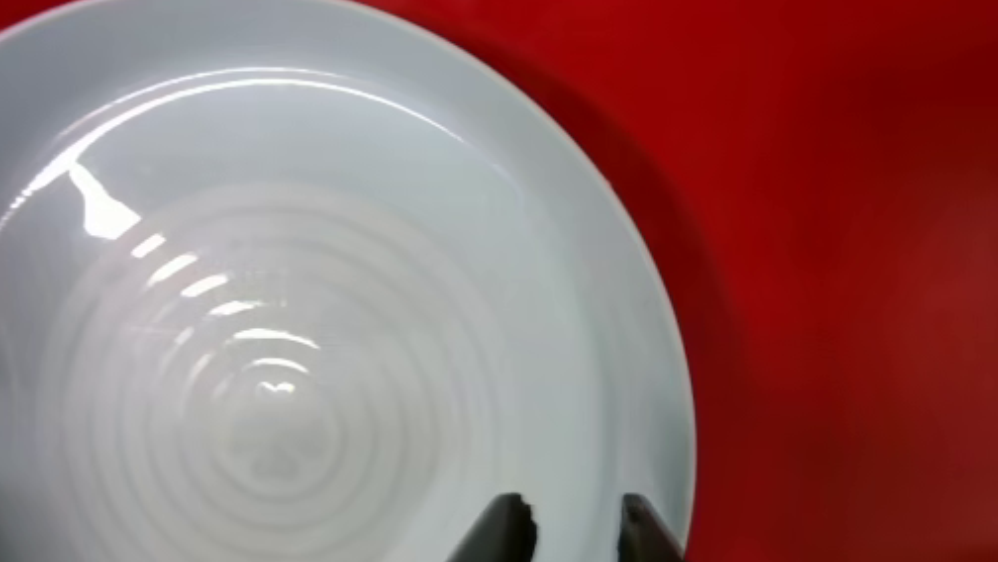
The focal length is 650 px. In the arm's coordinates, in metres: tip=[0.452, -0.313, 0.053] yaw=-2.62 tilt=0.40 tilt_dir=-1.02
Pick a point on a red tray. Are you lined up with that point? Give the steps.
Red tray: at (880, 119)
Where the gripper would land: (575, 434)
Gap right in the picture ≈ 0.066 m
Gap up in the picture ≈ 0.072 m
Picture right, in the arm's axes = (cos(yaw), sin(yaw)) = (cos(-2.62), sin(-2.62)) = (-0.867, -0.498)
Picture up, in the arm's axes = (-sin(yaw), cos(yaw)) = (0.498, -0.867)
Move = gap right * picture right + gap up * picture up = 0.066 * (-0.867, -0.498) + 0.072 * (0.498, -0.867) = (-0.021, -0.095) m
Target = tip + move = (0.452, -0.313) + (-0.021, -0.095) = (0.431, -0.408) m
Length of the move = sqrt((-0.021)^2 + (-0.095)^2) = 0.097 m
Lined up (within 0.02 m)? 0.097 >= 0.02, so no
